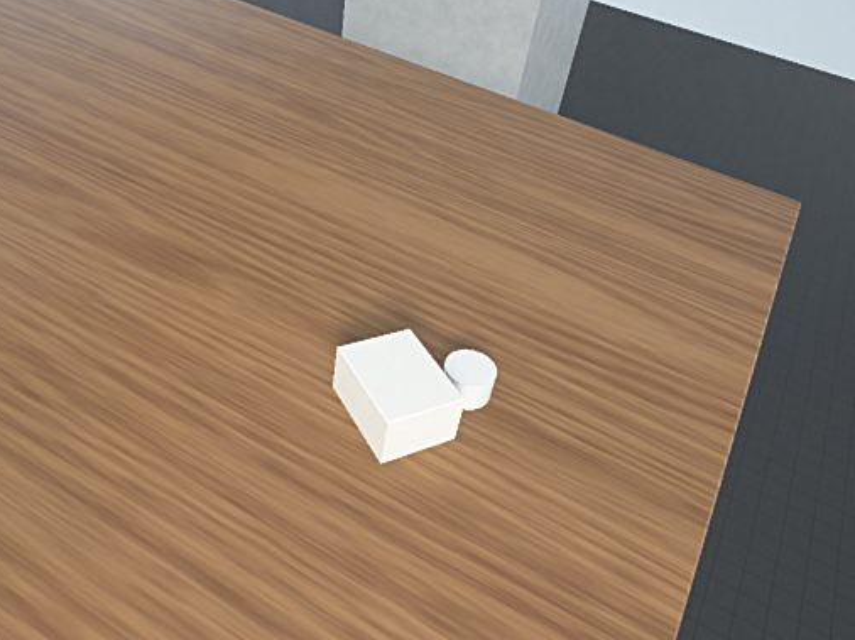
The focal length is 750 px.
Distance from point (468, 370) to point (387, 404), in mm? 87 mm
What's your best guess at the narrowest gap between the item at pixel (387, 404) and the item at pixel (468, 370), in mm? 14 mm
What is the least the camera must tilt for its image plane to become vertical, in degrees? 39 degrees
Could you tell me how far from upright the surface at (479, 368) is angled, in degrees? 90 degrees
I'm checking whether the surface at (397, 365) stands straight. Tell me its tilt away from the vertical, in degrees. 90 degrees
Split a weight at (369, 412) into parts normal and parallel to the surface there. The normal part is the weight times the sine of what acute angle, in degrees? 1 degree
